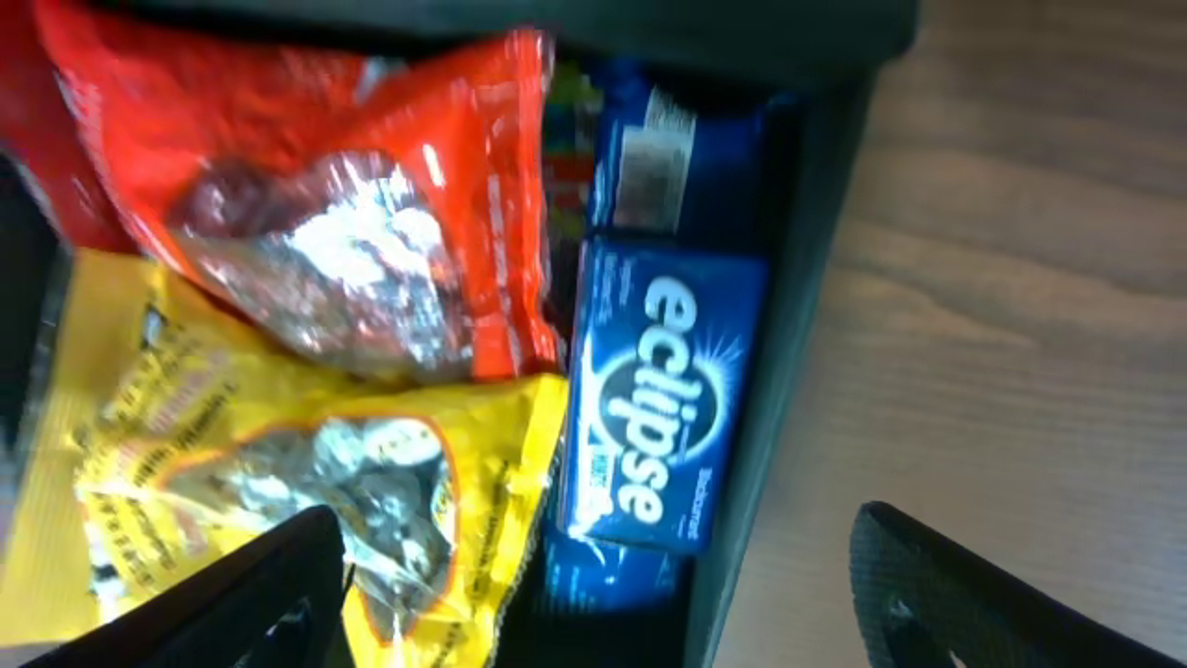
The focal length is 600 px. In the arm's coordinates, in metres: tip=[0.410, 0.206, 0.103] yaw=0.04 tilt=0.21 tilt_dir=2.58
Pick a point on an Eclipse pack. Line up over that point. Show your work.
Eclipse pack: pixel (661, 401)
Spot straight below the gripper: (623, 421)
Offset right in the image ≈ 0.008 m
Offset up in the image ≈ 0.006 m
Image right, in the arm's axes = (cos(yaw), sin(yaw)) = (cos(0.04), sin(0.04)) = (0.999, 0.040)
Image up, in the arm's axes = (-sin(yaw), cos(yaw)) = (-0.040, 0.999)
Move = offset right · image right + offset up · image up = 0.008 · (0.999, 0.040) + 0.006 · (-0.040, 0.999) = (0.008, 0.006) m
Target = tip + move = (0.410, 0.206) + (0.008, 0.006) = (0.418, 0.212) m
Length of the move = √(0.008² + 0.006²) = 0.010 m
Lined up already (within 0.02 m)? 0.010 < 0.02, so yes
